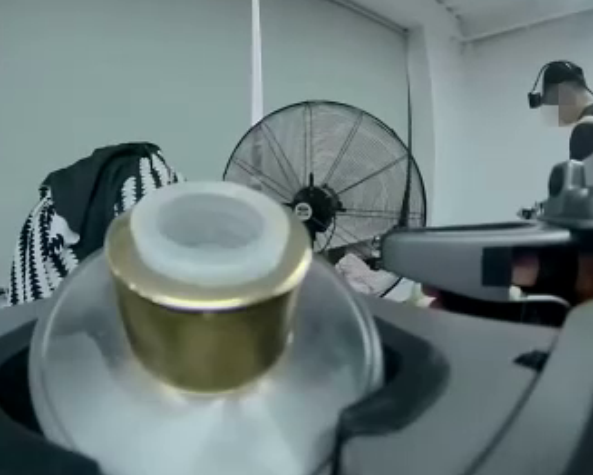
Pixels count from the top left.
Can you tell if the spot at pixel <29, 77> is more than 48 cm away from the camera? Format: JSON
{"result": true}

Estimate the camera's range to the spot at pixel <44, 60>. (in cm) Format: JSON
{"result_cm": 68.7}

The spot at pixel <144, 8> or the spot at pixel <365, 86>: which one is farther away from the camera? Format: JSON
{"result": "spot at pixel <365, 86>"}

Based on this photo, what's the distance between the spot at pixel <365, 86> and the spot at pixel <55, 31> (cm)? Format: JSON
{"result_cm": 213.8}

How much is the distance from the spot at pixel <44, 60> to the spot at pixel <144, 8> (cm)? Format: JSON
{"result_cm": 59.7}

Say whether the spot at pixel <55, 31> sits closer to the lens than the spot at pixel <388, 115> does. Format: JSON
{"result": true}

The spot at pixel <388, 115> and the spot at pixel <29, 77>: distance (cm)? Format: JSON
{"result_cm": 255.5}

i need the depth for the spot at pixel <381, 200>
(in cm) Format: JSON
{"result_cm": 99.8}

